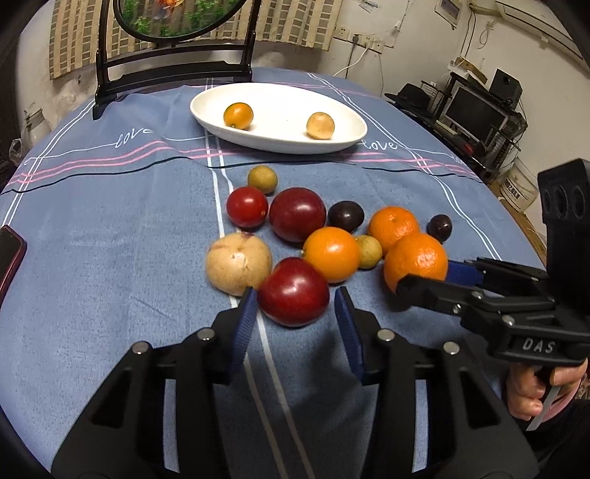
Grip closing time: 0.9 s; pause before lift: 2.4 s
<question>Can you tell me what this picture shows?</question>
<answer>Black gripper jaws reach toward a dark red fruit among other round fruits on a cloth-covered table, while a hand holds another black gripper at the right.</answer>
<question>I need to know which is nearer the camera, the white dish at (278, 144) or the point at (283, 264).</question>
<answer>point at (283, 264)</answer>
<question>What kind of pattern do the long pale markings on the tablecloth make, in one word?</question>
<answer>Lines</answer>
<question>Estimate how far from the lens the red apple at (293, 293) is. [centimetres] Just the number.</question>
<answer>11.2</answer>
<question>Of the two, the point at (309, 325) and the point at (298, 170), which one is farther back?</question>
<answer>point at (298, 170)</answer>
<question>Give the depth of the table at (110, 258) relative to the camera. [centimetres] Just the number.</question>
<answer>12.6</answer>
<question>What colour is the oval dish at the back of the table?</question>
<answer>The oval dish is white.</answer>
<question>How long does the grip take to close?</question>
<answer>The grip takes 0.9 s to close.</answer>
